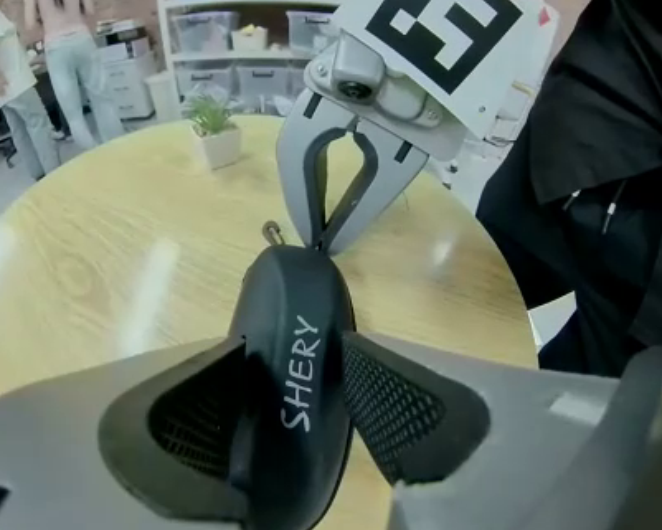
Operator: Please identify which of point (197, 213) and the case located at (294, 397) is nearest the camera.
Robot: the case located at (294, 397)
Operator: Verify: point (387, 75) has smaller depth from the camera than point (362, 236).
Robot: yes
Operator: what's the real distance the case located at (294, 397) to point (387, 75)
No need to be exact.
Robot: approximately 16 centimeters
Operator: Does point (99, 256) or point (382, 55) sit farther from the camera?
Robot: point (99, 256)
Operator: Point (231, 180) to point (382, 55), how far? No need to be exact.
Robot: approximately 20 centimeters
